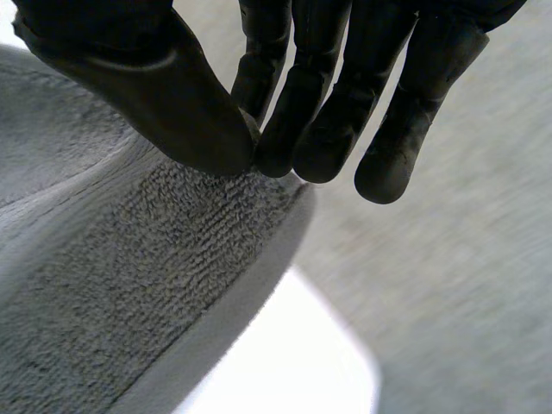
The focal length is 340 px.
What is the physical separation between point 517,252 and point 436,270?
124 millimetres

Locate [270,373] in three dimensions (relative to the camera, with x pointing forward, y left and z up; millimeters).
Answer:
(485, 4, -244)

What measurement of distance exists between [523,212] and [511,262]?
0.275ft

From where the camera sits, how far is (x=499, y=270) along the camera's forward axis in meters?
0.551

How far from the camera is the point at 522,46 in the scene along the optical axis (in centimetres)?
47.3

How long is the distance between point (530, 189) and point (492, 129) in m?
0.106

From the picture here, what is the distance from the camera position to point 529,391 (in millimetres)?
572

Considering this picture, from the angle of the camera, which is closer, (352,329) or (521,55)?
(521,55)

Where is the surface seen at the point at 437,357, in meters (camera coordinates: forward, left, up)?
(0.623, -0.305, -0.284)

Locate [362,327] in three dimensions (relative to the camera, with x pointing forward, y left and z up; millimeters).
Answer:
(670, -177, -244)

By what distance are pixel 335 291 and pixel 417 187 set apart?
256 millimetres

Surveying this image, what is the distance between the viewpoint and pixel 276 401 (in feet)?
1.532

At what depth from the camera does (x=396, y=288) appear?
0.627 metres

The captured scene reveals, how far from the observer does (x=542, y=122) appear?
483 millimetres

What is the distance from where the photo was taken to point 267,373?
1.585ft

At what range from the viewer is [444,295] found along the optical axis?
59.5cm

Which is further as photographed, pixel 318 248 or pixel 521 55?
pixel 318 248

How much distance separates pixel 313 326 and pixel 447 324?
9.42 inches

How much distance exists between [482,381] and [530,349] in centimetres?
10.2

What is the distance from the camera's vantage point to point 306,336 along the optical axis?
577 mm
